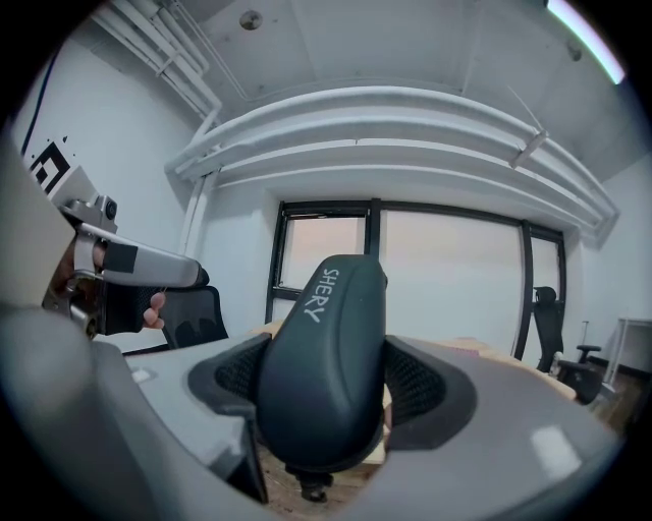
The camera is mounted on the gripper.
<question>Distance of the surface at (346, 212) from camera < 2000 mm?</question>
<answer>yep</answer>
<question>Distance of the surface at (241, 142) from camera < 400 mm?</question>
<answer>nope</answer>
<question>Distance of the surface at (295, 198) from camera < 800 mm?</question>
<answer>nope</answer>
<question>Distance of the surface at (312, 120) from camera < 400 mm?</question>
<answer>nope</answer>
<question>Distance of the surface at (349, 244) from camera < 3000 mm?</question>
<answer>yep</answer>
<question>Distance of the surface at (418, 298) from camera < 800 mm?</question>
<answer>nope</answer>
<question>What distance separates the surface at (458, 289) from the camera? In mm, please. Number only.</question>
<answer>1107</answer>
